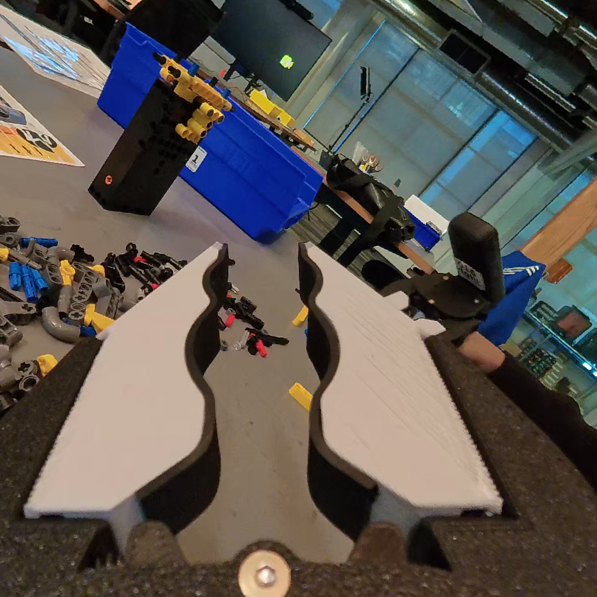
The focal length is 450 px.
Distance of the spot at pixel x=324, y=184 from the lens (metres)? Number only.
1.806

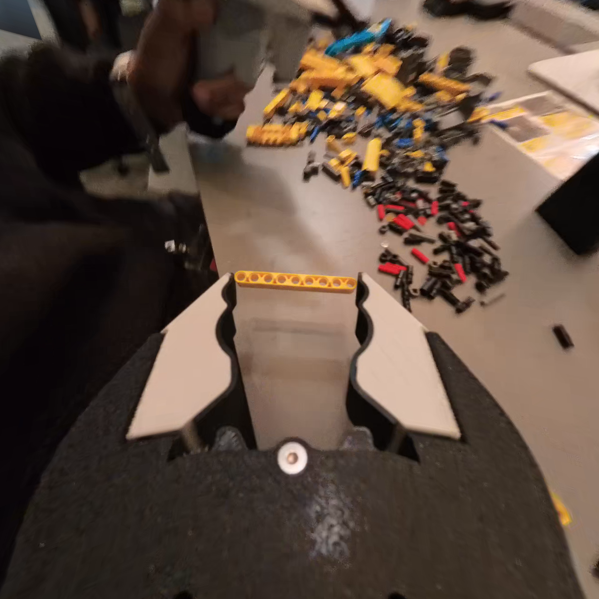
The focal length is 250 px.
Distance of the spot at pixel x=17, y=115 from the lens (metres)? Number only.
0.222

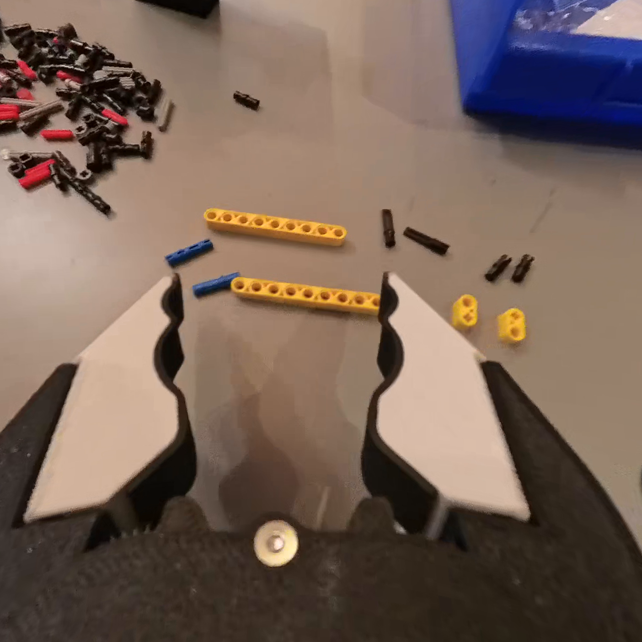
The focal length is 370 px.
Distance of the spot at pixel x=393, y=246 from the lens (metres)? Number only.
0.194

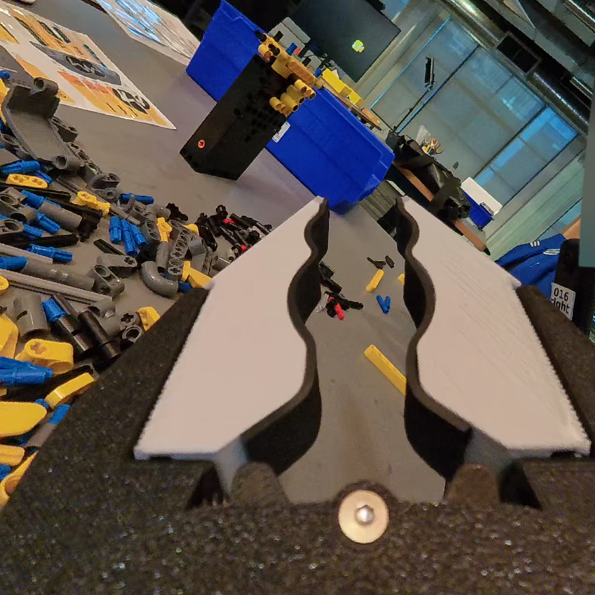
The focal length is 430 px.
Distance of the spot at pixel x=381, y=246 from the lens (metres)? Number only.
0.615

